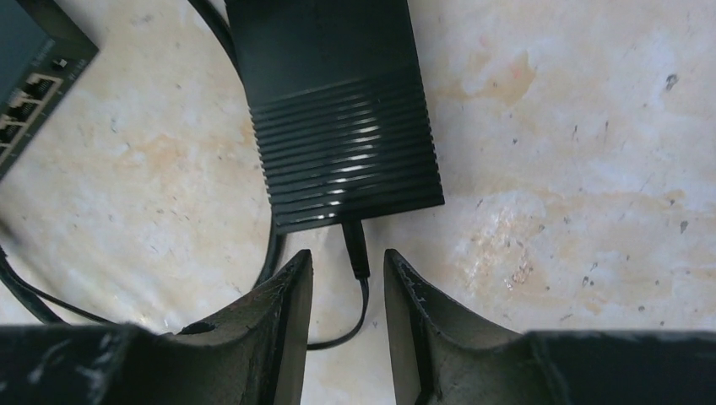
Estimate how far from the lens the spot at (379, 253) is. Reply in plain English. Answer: From where the picture was taken, the spot at (379, 253) is about 16.5 centimetres away.
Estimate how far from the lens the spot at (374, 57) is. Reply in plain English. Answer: From where the picture was taken, the spot at (374, 57) is about 12.8 centimetres away.
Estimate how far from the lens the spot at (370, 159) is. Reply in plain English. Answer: From where the picture was taken, the spot at (370, 159) is about 13.3 centimetres away.
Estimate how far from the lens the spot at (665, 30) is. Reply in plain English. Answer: From where the picture was taken, the spot at (665, 30) is about 13.5 centimetres away.
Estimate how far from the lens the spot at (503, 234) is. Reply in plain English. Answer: From where the picture was taken, the spot at (503, 234) is about 15.5 centimetres away.
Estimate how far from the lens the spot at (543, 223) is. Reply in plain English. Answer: From where the picture was taken, the spot at (543, 223) is about 15.2 centimetres away.
